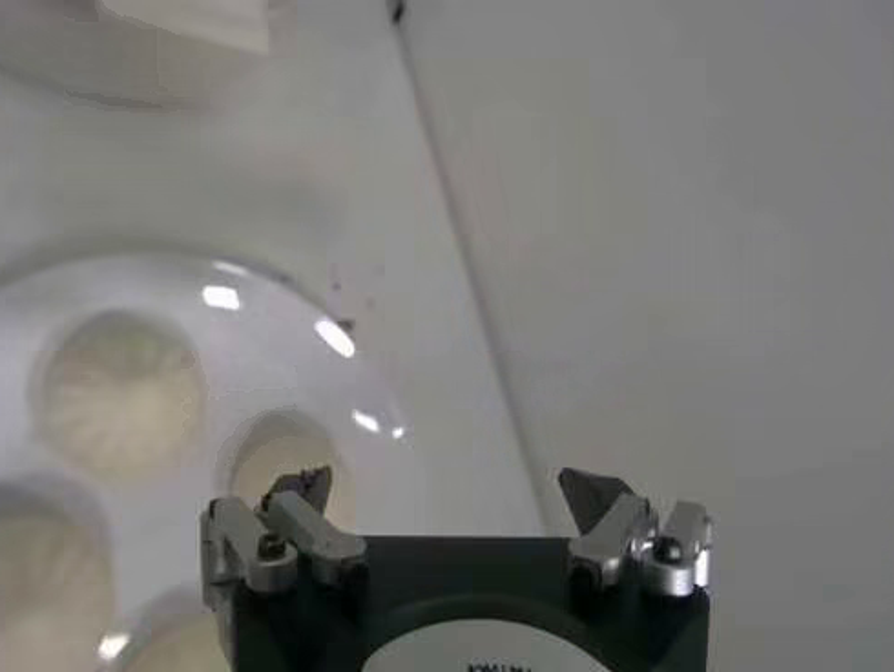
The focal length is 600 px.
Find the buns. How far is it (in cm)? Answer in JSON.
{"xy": [119, 389], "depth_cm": 29.5}
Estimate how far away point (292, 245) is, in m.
0.44
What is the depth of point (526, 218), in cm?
51.4
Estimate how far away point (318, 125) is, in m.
0.48
